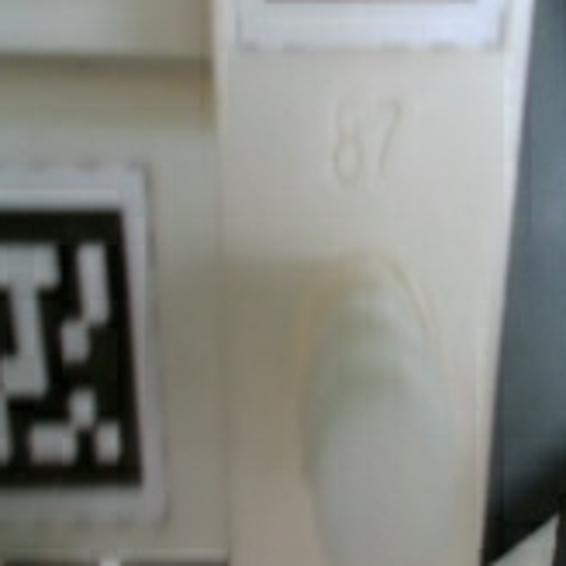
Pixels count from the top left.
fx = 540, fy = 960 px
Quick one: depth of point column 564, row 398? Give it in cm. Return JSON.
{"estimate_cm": 17.6}

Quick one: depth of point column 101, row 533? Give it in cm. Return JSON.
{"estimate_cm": 6.5}

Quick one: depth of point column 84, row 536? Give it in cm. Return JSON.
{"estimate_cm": 6.5}

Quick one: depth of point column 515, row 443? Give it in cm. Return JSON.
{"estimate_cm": 17.9}

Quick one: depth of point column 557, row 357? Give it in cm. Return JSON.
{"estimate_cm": 17.3}

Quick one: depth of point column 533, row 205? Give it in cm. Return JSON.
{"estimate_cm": 16.2}

